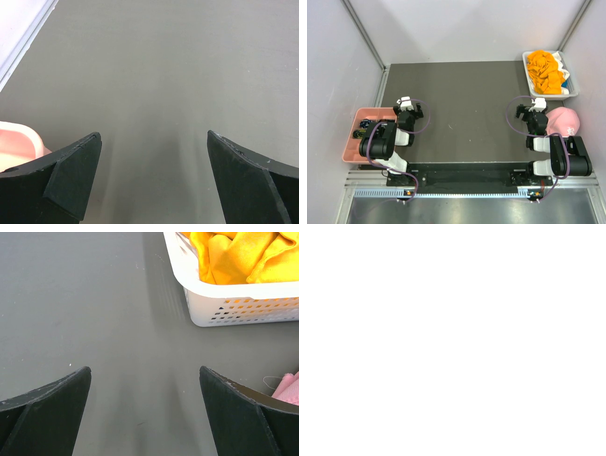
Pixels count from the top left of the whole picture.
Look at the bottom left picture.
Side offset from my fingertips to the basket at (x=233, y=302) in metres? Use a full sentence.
I need to move sideways to line up with the basket at (x=233, y=302), and the move is 0.093 m right.
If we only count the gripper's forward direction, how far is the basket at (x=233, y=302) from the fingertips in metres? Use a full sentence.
In the gripper's forward direction, the gap from the tips to the basket at (x=233, y=302) measures 0.078 m.
